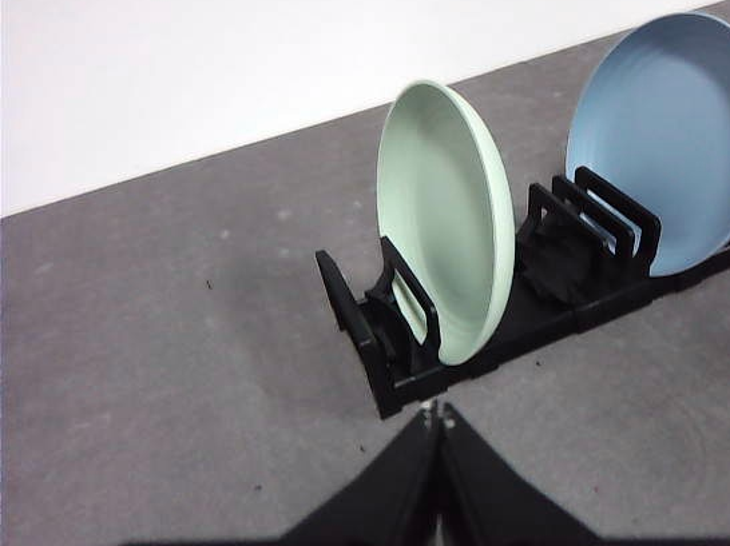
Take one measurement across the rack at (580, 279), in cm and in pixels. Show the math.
Actual size ≈ 12.4 cm
Opposite edges: (562, 177), (608, 319)
Size in pixels = √((608 − 562)² + (319 − 177)²) = 149 px
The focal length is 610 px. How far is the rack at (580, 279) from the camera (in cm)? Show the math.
Distance from the camera = focal length × actual size / size in pixels = 610 × 12.4 / 149 = 50.8 cm
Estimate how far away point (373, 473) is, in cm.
9.8
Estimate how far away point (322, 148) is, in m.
0.752
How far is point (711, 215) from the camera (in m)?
0.457
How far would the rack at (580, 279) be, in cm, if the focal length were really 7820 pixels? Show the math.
Distance from the camera = focal length × actual size / size in pixels = 7820 × 12.4 / 149 = 650.8 cm
